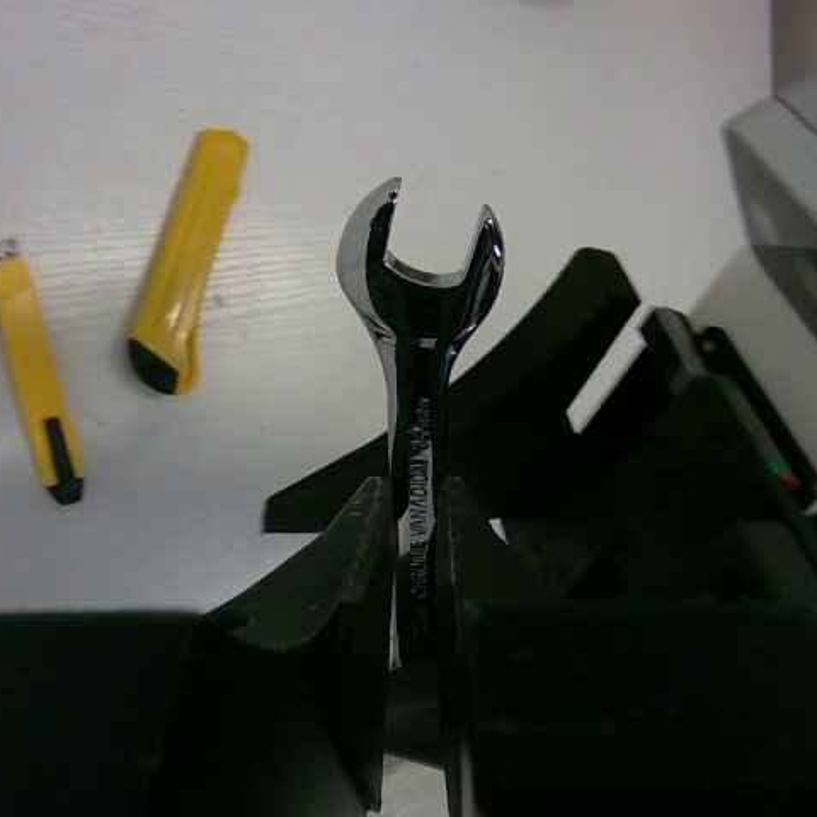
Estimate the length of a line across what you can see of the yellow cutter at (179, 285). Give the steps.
Real span ≈ 12.2 cm
Edge pixels: (156, 389), (214, 130)
Span in the image = sqrt((214 - 156)^2 + (389 - 130)^2) = 265 px
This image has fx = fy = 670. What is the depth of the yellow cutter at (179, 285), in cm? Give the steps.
Depth = focal length * real span / span in the image = 670 * 12.2 / 265 = 30.8 cm
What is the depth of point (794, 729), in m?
0.030
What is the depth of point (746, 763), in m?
0.029
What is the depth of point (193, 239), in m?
0.296
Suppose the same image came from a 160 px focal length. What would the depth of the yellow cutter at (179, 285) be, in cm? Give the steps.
Depth = focal length * real span / span in the image = 160 * 12.2 / 265 = 7.4 cm
